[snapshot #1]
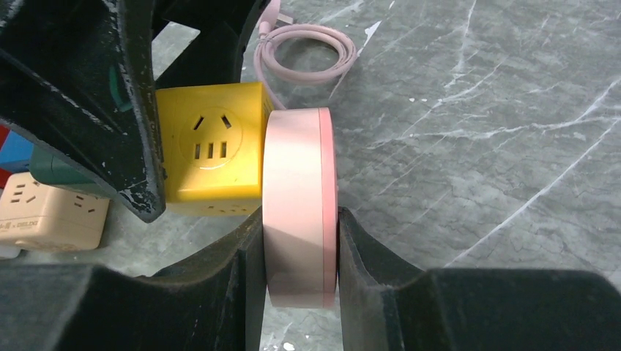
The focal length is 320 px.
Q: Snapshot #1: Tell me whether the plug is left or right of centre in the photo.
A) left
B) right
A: A) left
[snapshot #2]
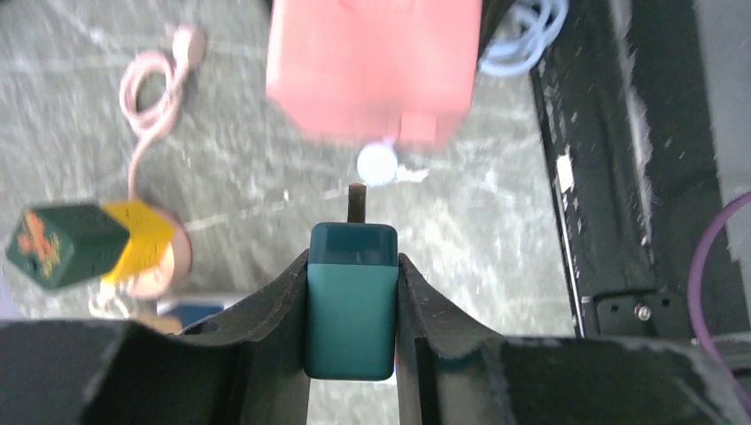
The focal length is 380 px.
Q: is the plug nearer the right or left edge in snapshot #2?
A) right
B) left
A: B) left
